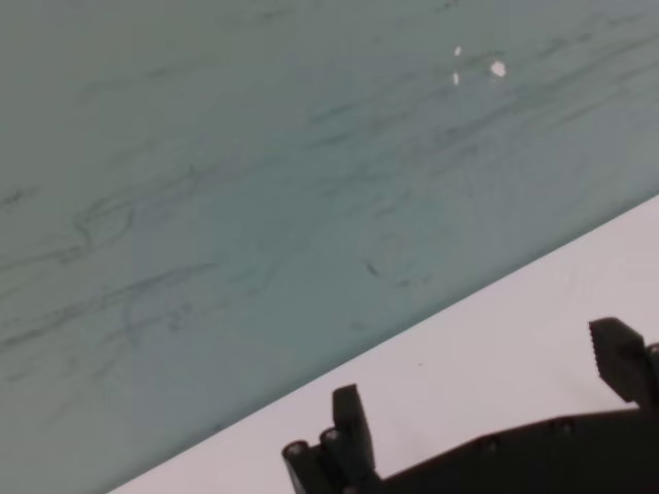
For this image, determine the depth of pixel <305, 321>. 35.3 centimeters
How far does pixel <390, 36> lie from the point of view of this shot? 31.5 centimeters
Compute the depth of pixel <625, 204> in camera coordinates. 41.3 centimeters
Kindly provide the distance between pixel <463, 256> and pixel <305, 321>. 10.6 centimeters
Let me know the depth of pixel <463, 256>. 37.8 centimeters
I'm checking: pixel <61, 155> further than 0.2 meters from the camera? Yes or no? yes
